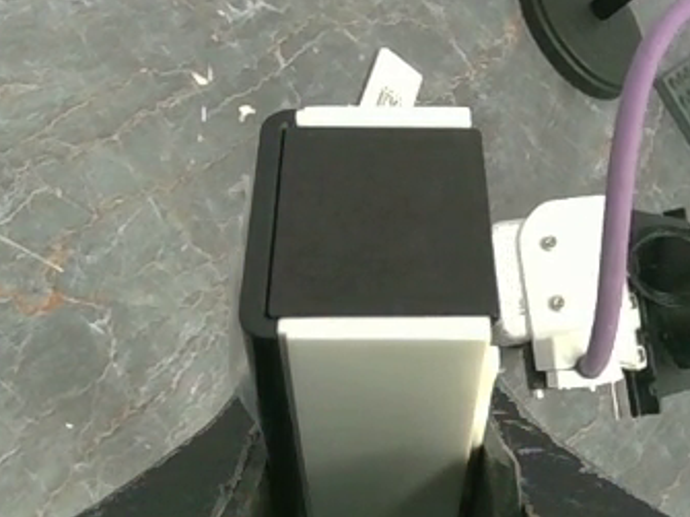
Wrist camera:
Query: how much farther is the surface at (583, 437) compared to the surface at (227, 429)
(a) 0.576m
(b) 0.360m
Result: (b)
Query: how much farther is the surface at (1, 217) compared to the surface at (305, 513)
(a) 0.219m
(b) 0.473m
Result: (a)
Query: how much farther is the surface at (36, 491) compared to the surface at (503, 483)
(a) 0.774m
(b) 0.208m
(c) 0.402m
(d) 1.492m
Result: (b)
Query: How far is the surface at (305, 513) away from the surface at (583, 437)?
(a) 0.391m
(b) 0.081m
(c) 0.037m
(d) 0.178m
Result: (a)
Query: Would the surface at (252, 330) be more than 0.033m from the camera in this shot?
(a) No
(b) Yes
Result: (b)
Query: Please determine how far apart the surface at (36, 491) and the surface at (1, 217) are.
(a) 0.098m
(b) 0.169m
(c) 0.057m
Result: (a)
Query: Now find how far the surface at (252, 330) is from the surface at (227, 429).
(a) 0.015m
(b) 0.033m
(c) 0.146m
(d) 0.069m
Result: (b)
